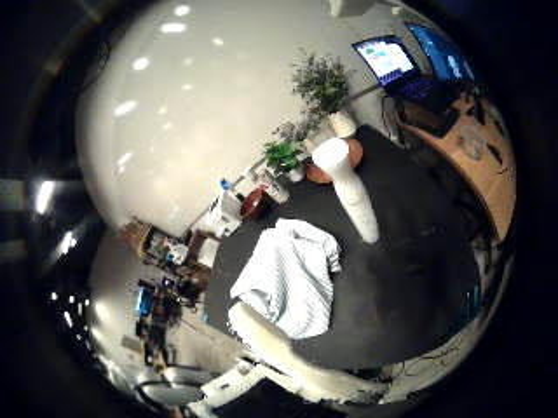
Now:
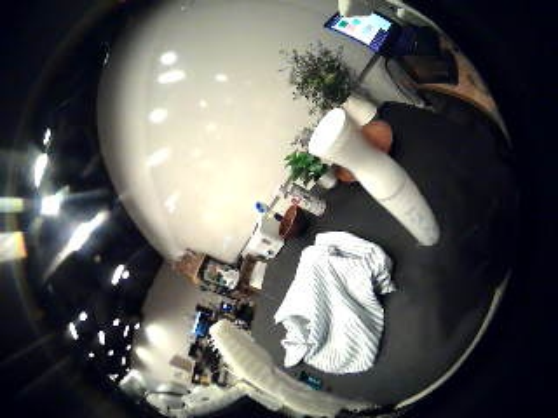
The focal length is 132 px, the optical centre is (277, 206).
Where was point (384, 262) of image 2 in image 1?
[336, 248]
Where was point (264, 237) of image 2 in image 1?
[223, 215]
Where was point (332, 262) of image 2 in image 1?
[294, 243]
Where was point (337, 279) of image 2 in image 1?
[298, 257]
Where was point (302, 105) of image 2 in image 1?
[293, 100]
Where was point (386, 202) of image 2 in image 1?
[348, 207]
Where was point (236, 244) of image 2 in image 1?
[186, 217]
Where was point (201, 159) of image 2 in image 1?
[172, 121]
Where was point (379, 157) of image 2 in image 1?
[354, 179]
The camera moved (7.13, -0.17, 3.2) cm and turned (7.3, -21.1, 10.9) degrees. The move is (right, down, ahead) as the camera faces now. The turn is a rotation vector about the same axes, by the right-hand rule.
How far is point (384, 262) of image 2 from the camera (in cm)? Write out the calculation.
Same point in image 1: (336, 248)
Lens distortion: too large to triangulate
Estimated depth ≈ 17.2 cm
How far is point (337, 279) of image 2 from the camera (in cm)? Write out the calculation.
Same point in image 1: (298, 257)
Lens distortion: too large to triangulate
Estimated depth ≈ 23.5 cm
